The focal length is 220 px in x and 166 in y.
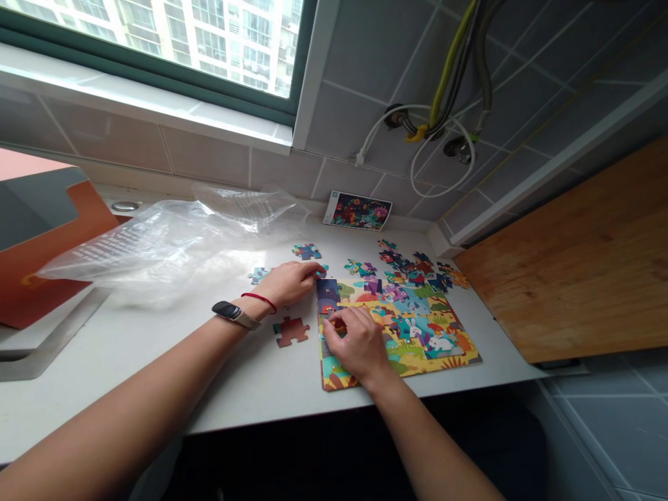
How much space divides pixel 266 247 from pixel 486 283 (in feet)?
1.85

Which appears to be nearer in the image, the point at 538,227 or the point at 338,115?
the point at 338,115

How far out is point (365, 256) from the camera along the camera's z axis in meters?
0.55

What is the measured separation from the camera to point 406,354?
378mm

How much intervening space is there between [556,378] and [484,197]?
571mm

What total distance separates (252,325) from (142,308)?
0.17m

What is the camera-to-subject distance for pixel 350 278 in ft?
1.58

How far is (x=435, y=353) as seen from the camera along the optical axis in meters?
0.39

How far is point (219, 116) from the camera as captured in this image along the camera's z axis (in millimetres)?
450

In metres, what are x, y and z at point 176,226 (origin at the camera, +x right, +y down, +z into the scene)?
(-0.248, -0.051, 0.371)

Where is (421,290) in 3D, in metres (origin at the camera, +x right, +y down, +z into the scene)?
(0.211, 0.127, 0.503)

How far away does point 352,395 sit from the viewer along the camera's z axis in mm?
320

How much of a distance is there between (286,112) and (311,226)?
34.5 centimetres

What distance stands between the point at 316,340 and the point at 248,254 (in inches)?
10.35

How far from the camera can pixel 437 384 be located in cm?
35.7

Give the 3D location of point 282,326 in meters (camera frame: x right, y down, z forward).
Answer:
(-0.083, 0.164, 0.372)

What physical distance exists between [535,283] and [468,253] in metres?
0.20

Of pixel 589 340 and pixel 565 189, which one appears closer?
pixel 589 340

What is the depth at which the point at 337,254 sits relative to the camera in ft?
1.73

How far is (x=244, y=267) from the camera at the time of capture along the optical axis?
17.55 inches

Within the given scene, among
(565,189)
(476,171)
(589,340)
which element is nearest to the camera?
(589,340)

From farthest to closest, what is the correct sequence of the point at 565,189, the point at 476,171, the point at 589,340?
1. the point at 476,171
2. the point at 565,189
3. the point at 589,340
